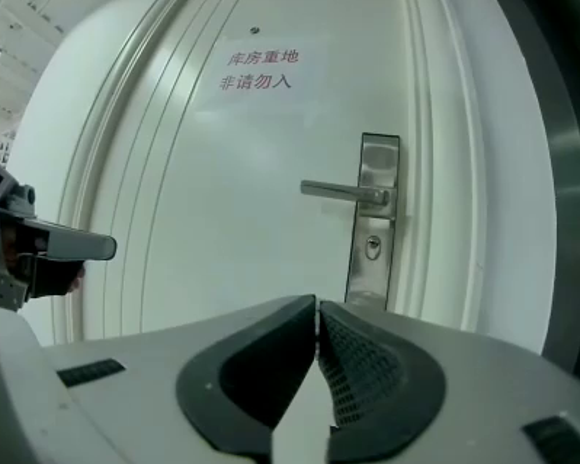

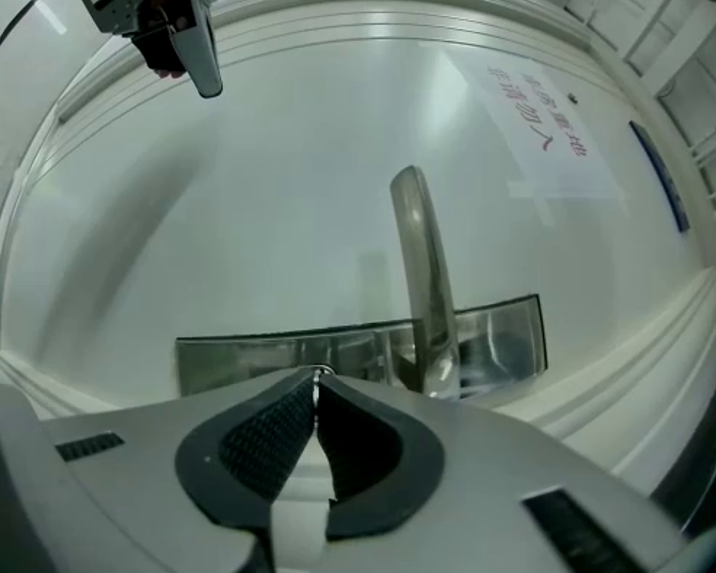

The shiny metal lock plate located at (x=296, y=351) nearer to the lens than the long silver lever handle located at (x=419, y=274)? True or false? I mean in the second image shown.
False
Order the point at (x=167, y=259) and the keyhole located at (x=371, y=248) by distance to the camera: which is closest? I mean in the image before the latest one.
The keyhole located at (x=371, y=248)
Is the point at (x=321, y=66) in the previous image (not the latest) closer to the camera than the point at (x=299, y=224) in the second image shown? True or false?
False
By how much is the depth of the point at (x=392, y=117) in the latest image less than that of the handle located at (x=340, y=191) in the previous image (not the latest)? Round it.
9 centimetres
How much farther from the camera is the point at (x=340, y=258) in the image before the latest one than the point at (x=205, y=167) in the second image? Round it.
18 centimetres
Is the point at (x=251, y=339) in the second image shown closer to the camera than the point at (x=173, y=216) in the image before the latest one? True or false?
True
